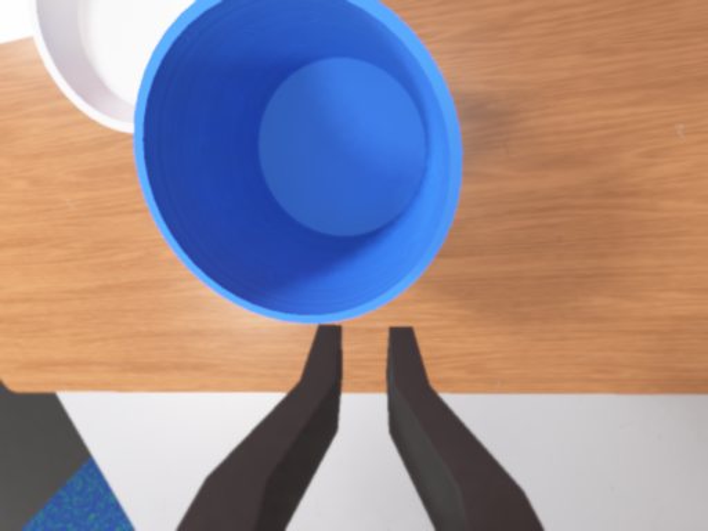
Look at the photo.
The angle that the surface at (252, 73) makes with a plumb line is 4°.
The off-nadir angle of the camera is 24°.
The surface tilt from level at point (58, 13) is 62°.
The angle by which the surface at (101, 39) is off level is 0°.
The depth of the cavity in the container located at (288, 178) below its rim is 3.6 inches.
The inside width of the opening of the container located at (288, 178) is 4.3 inches.
